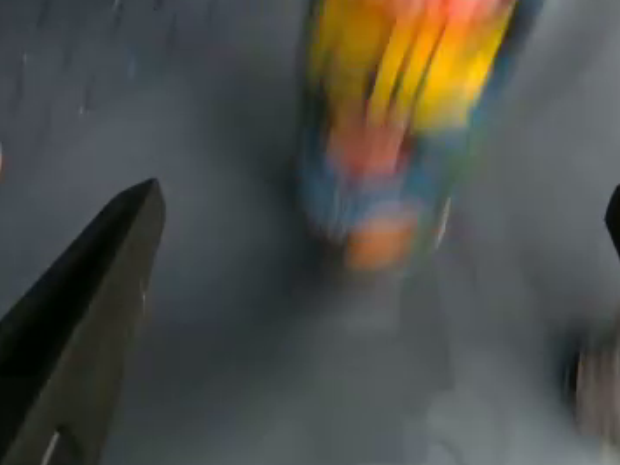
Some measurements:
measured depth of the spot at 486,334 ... 21.5 centimeters
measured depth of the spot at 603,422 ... 19.8 centimeters
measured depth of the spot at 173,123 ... 26.5 centimeters
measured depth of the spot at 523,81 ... 26.7 centimeters
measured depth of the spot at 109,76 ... 27.0 centimeters
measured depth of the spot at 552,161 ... 24.7 centimeters
